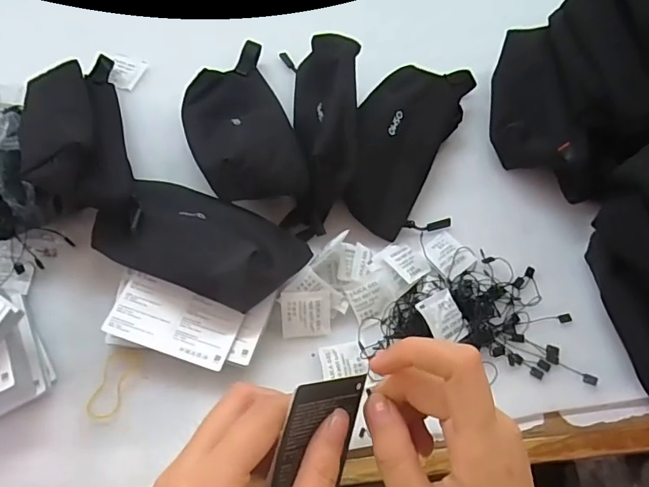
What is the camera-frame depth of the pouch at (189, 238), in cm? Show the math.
Edge pixels: (101, 209), (286, 281)
Real size across the view ≈ 16.2 cm
Size in the image = sqrt((286 - 101)^2 + (281 - 209)^2) = 199 px
Focal length ≈ 500 px
Depth = focal length * real size / size in the image = 500 * 16.2 / 199 = 40.7 cm
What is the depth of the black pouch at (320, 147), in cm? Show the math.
Edge pixels: (284, 52), (308, 238)
Real size across the view ≈ 17.9 cm
Size in the image = sqrt((308 - 284)^2 + (238 - 52)^2) = 188 px
Depth = focal length * real size / size in the image = 500 * 17.9 / 188 = 47.6 cm
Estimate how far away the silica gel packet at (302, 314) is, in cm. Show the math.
Edge pixels: (280, 314), (330, 314)
Real size across the view ≈ 4.1 cm
Size in the image = 330 - 280 = 50 px
Depth = focal length * real size / size in the image = 500 * 4.1 / 50 = 41.0 cm
